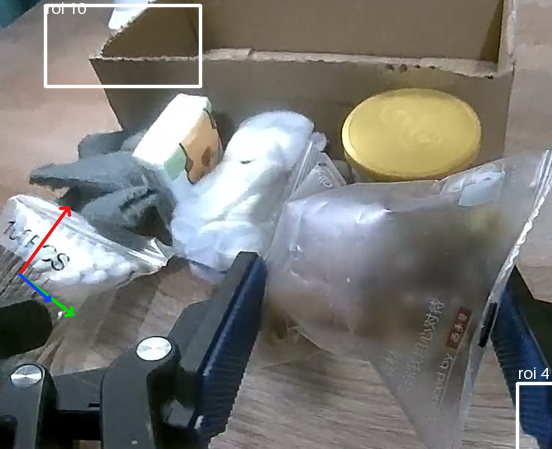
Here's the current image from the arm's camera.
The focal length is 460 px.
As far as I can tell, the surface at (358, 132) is 18.4 cm from the camera.
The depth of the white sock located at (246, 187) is 20.0 cm.
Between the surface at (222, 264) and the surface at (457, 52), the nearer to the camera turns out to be the surface at (222, 264).
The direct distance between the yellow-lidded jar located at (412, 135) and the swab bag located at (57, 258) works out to 14.7 cm.
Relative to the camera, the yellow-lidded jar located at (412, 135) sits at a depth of 17.4 cm.
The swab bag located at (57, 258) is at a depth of 16.2 cm.
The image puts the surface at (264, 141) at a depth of 21.7 cm.
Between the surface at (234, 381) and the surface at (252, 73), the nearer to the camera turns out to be the surface at (234, 381).
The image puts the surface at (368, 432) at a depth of 16.4 cm.
